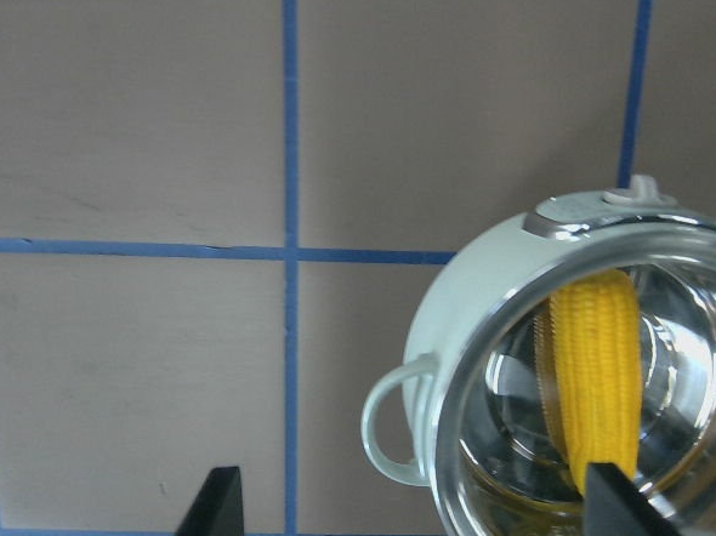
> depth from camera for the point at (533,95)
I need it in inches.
15.4 in.
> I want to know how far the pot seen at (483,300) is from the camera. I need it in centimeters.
29.6 cm.
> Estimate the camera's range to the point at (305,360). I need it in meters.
0.430 m.
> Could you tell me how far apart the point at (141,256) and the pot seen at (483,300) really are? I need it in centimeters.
25.4 cm.
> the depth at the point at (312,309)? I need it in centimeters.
42.2 cm.
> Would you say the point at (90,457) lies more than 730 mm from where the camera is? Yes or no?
No.
